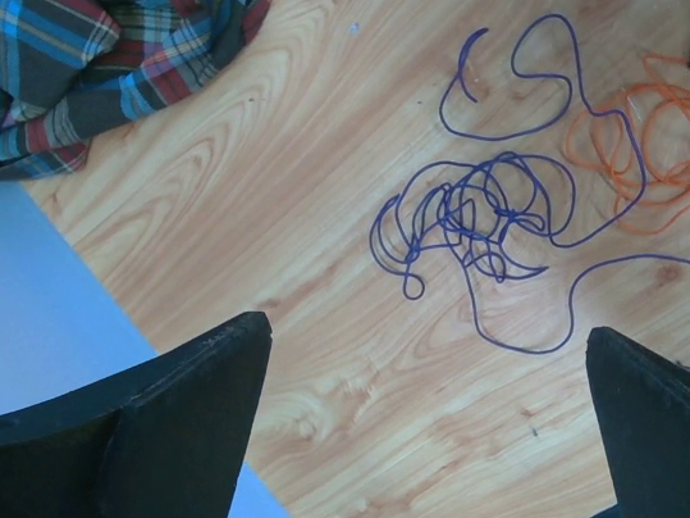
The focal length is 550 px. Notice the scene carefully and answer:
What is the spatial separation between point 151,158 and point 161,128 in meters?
0.02

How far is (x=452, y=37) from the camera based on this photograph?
0.33 meters

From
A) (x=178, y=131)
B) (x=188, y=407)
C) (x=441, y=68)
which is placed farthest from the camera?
(x=178, y=131)

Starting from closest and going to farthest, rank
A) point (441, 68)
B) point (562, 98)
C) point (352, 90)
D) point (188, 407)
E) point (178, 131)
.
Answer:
point (188, 407) < point (562, 98) < point (441, 68) < point (352, 90) < point (178, 131)

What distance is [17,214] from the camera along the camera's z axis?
48.9 centimetres

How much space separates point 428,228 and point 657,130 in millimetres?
151

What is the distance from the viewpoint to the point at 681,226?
30.2 cm

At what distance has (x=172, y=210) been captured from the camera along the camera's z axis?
433 mm

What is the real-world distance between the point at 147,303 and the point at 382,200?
0.701 feet

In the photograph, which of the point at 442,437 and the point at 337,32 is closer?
the point at 337,32

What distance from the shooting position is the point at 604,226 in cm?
30.9

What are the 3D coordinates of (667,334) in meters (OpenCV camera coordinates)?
(0.200, 0.047, 0.318)

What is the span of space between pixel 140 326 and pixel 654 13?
427 mm

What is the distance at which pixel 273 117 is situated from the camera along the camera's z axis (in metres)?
0.39

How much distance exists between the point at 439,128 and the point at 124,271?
0.28 metres

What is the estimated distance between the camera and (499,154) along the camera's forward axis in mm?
334

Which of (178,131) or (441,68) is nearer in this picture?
(441,68)

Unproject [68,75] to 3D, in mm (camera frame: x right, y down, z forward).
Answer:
(-178, -120, 388)

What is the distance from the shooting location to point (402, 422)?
0.40 metres

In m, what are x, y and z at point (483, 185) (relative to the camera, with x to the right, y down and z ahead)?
(0.088, -0.047, 0.342)

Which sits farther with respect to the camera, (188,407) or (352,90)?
(352,90)

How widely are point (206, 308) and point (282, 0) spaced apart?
0.23 metres

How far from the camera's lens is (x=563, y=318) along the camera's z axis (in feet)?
1.12
